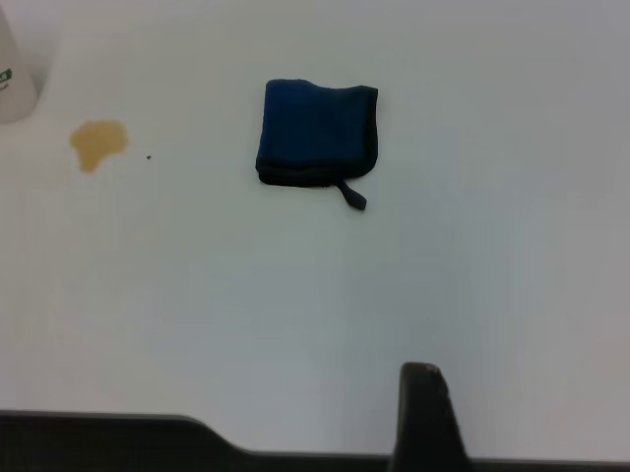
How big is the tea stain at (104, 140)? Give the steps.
Real span ≈ 5.2 cm
Opposite edges: (75, 152), (127, 132)
Apparent span = √((127 − 75)² + (152 − 132)²) = 56 px
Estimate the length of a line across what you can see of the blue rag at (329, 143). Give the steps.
Real span ≈ 11.1 cm
Opposite edges: (261, 134), (377, 150)
Apparent span = √((377 − 261)² + (150 − 134)²) = 117 px
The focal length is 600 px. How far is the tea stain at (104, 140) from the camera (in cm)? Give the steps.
Distance = focal length × real span ÷ apparent span = 600 × 5.2 ÷ 56 = 55.7 cm
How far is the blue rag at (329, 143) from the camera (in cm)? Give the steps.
Distance = focal length × real span ÷ apparent span = 600 × 11.1 ÷ 117 = 56.9 cm
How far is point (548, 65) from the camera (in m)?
0.62
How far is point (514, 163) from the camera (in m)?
0.56
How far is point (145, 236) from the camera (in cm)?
53.3
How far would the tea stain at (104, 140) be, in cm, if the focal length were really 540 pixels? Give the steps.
Distance = focal length × real span ÷ apparent span = 540 × 5.2 ÷ 56 = 50.1 cm
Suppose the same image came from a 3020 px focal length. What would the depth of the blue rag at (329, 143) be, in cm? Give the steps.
Distance = focal length × real span ÷ apparent span = 3020 × 11.1 ÷ 117 = 286.5 cm
